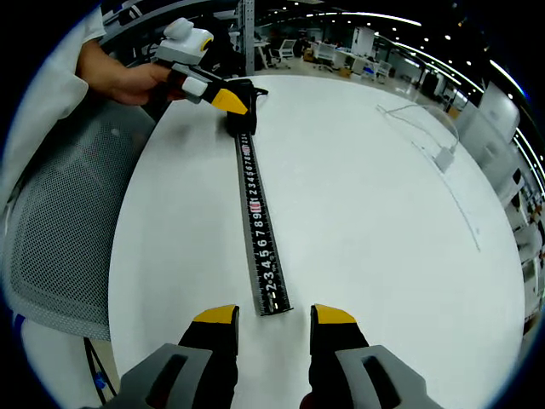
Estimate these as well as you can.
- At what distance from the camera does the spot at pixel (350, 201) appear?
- 192 millimeters
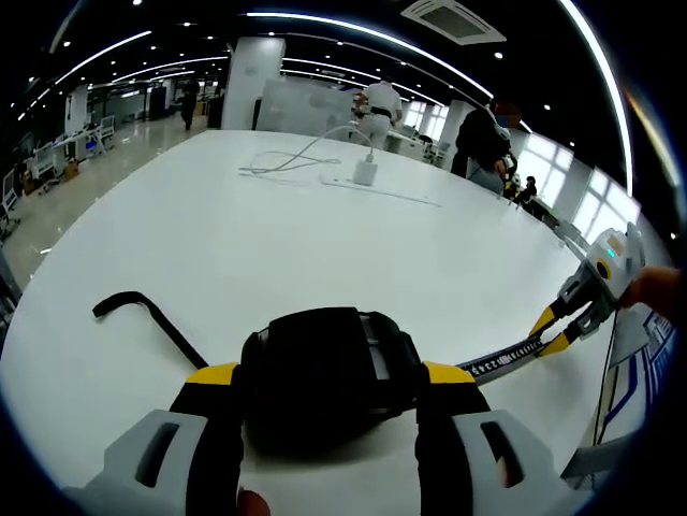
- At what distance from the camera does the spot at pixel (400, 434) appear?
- 118 millimeters
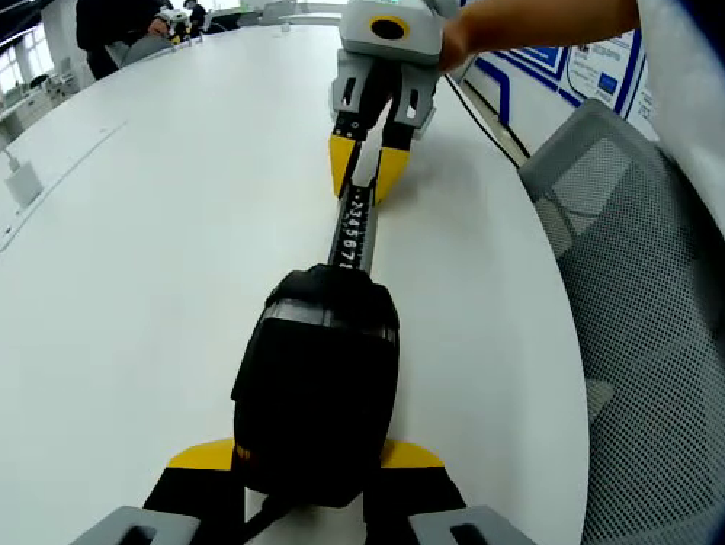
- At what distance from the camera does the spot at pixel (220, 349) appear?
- 154 millimeters
